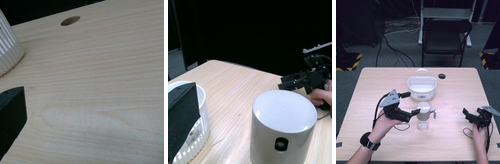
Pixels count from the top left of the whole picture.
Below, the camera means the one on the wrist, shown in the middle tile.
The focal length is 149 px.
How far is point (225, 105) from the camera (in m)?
0.413
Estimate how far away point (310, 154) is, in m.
0.290
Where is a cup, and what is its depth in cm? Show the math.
Position in the image: (282, 125)
Endpoints: (251, 125), (314, 129)
Span in the image = √((314 − 251)² + (129 − 125)²) = 63 px
Actual span ≈ 5.1 cm
Depth = focal length × actual span ÷ span in the image = 149 × 5.1 ÷ 63 = 12.1 cm
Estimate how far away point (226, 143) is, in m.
0.306
